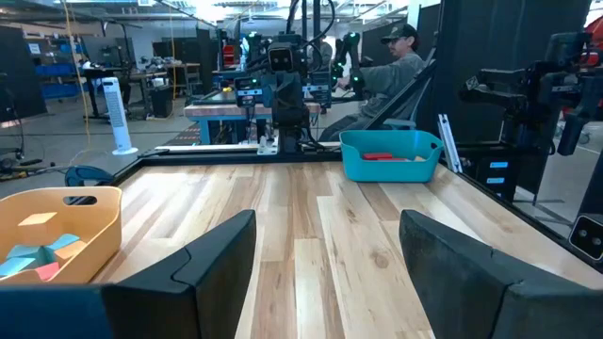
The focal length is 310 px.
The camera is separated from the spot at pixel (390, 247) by 412 millimetres.
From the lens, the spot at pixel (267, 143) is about 842 millimetres away.
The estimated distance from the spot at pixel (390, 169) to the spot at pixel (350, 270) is 291 millimetres.
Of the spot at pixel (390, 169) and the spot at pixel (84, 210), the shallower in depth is the spot at pixel (84, 210).
